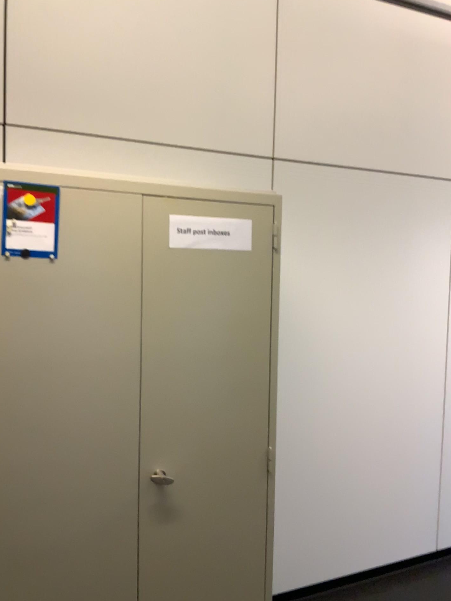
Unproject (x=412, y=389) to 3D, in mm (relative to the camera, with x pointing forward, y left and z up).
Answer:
(2781, -1013, -483)

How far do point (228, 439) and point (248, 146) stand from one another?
1.28 metres

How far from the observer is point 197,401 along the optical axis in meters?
1.71

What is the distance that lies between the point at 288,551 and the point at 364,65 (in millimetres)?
2409

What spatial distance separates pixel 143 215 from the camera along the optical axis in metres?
1.60

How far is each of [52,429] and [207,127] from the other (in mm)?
1387

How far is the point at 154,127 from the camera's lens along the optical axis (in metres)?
2.10

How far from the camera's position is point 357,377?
8.60 ft

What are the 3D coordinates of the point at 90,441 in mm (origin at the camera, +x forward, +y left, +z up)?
(1573, 414, -433)

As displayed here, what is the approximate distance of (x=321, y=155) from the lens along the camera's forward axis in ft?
8.02

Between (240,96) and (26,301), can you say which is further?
(240,96)

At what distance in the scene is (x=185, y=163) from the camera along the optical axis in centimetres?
216

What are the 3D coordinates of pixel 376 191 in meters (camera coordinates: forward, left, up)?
(2.59, -0.77, 0.55)

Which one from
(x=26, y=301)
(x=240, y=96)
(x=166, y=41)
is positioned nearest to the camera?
(x=26, y=301)

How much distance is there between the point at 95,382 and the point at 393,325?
171 cm

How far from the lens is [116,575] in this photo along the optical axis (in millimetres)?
1636

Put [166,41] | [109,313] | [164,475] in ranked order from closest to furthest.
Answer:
[109,313], [164,475], [166,41]

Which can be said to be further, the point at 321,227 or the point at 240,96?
the point at 321,227

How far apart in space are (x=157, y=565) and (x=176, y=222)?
1128 millimetres

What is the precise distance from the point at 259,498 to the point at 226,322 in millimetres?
654

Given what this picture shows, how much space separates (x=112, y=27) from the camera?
200cm

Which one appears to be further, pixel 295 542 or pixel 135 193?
pixel 295 542

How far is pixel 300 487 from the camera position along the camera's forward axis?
2511 millimetres
